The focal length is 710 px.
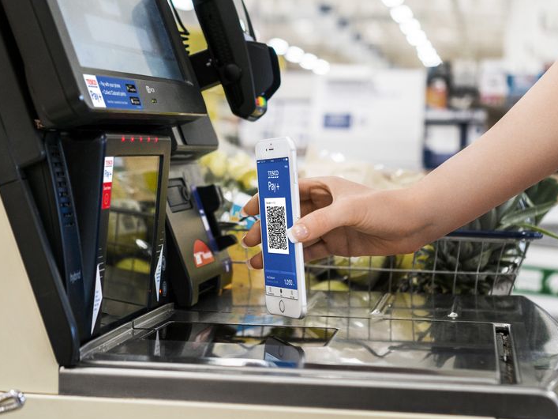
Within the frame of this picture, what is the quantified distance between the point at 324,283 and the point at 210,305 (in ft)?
1.00

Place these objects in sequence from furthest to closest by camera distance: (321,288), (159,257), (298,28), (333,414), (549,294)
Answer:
(298,28) → (549,294) → (321,288) → (159,257) → (333,414)

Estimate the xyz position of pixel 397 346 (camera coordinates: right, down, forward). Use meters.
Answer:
(0.14, 0.17, 0.86)

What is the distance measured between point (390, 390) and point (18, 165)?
18.6 inches

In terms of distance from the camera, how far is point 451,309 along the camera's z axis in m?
1.10

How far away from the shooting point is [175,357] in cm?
81

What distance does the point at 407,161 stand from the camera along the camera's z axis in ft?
19.4

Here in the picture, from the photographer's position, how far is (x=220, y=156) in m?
1.62

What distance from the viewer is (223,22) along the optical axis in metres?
1.08

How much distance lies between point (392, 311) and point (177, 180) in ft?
1.32

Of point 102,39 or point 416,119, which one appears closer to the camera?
point 102,39

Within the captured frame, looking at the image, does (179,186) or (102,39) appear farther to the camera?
(179,186)

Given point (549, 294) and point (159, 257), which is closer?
point (159, 257)

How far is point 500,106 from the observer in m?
5.75

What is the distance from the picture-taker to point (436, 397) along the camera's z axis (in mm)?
726

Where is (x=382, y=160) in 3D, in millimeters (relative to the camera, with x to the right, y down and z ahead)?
(877, -418, 6055)

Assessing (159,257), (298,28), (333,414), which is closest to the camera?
(333,414)

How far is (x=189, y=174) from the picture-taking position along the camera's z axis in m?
1.21

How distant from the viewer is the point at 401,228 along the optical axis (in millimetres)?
962

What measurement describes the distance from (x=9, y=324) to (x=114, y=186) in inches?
22.1

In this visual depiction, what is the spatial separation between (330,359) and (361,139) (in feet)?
17.4

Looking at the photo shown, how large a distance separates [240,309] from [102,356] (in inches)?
12.1

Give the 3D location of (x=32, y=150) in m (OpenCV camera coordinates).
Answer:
(-0.27, -0.07, 0.79)
